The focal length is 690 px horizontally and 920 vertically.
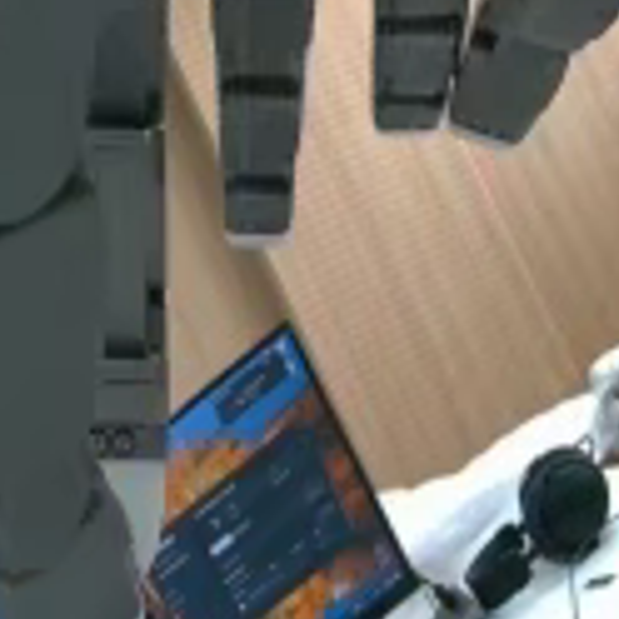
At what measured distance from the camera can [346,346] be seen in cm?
253.8

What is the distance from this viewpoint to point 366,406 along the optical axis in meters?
2.512

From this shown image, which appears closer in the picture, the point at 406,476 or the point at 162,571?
the point at 162,571

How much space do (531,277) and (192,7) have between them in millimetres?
1535

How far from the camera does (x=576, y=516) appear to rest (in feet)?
2.934

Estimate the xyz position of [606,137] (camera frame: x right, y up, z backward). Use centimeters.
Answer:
(119.0, 52.1, -297.2)

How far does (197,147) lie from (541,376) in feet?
4.869

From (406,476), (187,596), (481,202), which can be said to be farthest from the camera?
(481,202)

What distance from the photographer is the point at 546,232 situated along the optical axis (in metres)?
2.828

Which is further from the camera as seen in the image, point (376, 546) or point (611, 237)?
point (611, 237)

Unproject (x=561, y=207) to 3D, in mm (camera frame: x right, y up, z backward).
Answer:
(984, 300, -2866)

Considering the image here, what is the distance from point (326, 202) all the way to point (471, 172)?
0.583m

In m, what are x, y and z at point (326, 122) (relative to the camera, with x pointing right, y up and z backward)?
(0.059, 0.539, -2.696)

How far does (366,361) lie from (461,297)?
1.366ft

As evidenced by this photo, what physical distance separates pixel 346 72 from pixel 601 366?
1.242 meters

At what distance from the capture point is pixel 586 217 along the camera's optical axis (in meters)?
2.881

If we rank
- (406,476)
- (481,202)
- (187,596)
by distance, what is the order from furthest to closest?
(481,202) → (406,476) → (187,596)

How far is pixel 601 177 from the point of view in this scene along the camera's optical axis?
115.44 inches

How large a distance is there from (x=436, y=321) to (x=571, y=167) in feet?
2.601

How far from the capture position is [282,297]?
2583mm

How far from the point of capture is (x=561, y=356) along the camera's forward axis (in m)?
2.687

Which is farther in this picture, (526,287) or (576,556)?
(526,287)

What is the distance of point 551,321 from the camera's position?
8.916 ft
